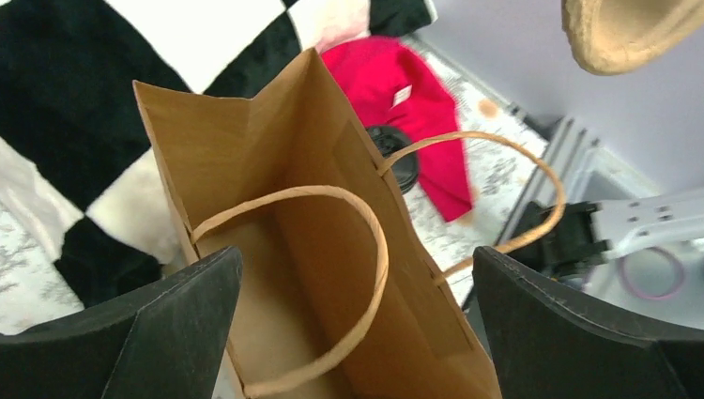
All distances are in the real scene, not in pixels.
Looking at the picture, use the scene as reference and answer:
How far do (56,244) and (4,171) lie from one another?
0.081 meters

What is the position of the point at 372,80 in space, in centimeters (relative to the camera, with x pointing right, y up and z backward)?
(2.8, 16.0, -54.1)

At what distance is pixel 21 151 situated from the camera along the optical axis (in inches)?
13.72

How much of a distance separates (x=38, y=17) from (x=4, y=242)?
249 mm

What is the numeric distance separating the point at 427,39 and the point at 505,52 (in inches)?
5.90

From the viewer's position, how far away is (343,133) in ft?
0.855

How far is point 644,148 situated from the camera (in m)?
0.699

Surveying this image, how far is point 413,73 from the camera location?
611mm

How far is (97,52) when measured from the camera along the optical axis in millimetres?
358

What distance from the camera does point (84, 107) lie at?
35.0 cm

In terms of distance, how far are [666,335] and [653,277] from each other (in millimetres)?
734

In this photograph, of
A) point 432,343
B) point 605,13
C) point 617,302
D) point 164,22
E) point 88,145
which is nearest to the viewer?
point 605,13

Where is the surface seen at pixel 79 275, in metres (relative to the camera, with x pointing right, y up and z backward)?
(-0.271, -0.076, -0.407)

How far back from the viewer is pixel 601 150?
0.732 metres

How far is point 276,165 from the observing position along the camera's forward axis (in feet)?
1.136

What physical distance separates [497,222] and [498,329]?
525 millimetres

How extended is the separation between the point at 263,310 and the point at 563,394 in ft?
1.362

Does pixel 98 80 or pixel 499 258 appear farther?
pixel 98 80

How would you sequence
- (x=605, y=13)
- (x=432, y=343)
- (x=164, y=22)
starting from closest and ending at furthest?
(x=605, y=13) → (x=432, y=343) → (x=164, y=22)

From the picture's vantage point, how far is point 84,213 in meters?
0.357

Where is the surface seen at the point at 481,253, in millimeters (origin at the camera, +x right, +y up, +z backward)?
(45, -19, -139)

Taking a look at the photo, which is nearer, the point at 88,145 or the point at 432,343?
the point at 432,343

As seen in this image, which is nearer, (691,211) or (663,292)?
(691,211)
